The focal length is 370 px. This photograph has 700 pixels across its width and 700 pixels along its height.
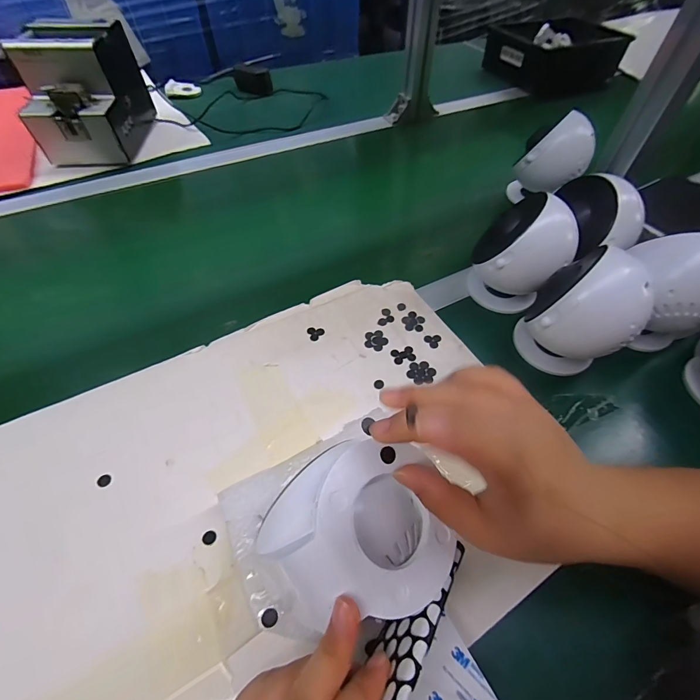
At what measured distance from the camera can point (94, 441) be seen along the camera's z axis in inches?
13.29

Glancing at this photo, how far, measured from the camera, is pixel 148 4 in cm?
81.8

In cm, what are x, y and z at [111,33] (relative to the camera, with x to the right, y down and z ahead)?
(-36.5, -48.7, 59.6)

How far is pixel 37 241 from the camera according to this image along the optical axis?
1049 millimetres

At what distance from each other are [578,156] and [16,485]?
734 mm

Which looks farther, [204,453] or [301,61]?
[301,61]

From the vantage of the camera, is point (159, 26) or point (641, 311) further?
point (159, 26)

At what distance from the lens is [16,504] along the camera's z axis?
310 millimetres

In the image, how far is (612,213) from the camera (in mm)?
378

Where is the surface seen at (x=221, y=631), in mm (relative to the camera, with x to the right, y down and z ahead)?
(-88, 195, 256)

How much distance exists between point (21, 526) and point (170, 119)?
2.368 ft

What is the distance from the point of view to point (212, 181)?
1129mm

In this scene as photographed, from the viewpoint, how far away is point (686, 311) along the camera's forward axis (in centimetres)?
33.5

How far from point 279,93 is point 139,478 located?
2.721ft

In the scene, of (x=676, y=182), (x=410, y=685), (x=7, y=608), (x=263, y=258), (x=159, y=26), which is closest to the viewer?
(x=410, y=685)

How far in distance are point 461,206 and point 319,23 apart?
94.2 centimetres

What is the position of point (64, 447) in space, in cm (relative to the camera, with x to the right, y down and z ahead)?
(-24.6, 8.5, 33.1)

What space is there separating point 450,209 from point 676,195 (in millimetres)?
1247

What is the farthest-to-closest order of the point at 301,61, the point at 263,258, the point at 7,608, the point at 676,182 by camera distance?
the point at 263,258
the point at 301,61
the point at 676,182
the point at 7,608

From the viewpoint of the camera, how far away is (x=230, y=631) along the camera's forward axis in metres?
0.255

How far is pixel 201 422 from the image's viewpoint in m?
0.353

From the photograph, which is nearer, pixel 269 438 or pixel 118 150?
pixel 269 438

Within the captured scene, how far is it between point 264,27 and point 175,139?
1.590 ft
